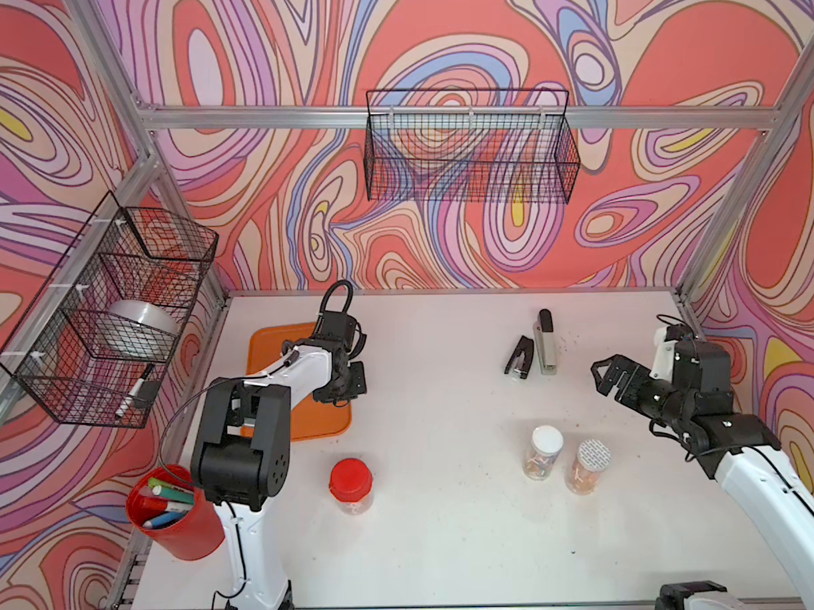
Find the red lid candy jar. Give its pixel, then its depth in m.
(350, 479), 0.821 m
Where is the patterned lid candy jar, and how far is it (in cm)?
(593, 456), 82.1 cm
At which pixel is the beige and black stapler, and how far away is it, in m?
(544, 328), 1.091 m
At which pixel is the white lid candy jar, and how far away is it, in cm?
(548, 440), 84.3 cm
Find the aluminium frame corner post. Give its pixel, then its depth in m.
(741, 186), 1.018 m
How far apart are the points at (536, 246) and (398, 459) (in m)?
0.595
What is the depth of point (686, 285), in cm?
123.7
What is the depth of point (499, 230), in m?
1.137
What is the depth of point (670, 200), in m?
1.082
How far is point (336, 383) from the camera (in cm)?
84.3
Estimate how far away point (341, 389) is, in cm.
88.9
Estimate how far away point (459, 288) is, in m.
1.262
